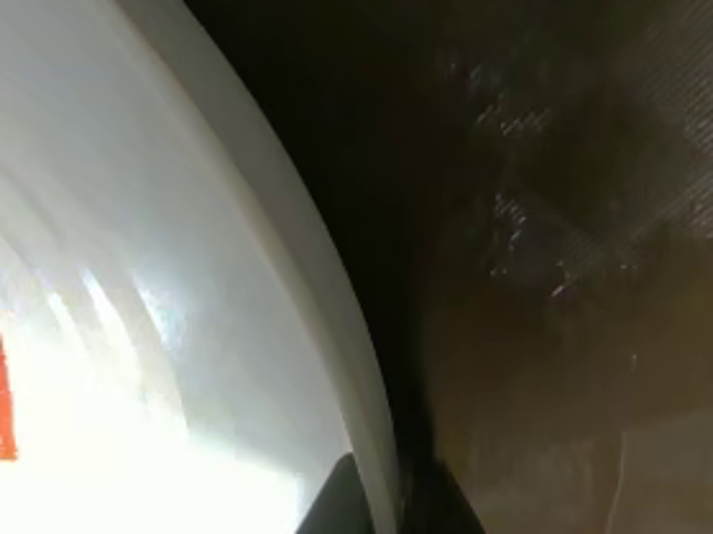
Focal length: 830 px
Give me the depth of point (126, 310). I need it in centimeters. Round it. approximately 10 cm
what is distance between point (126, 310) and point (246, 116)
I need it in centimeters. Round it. approximately 3 cm
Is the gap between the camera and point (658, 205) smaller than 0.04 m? no
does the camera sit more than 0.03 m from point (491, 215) yes
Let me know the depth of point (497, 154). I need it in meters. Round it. approximately 0.08 m
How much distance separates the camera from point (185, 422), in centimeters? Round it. approximately 11 cm
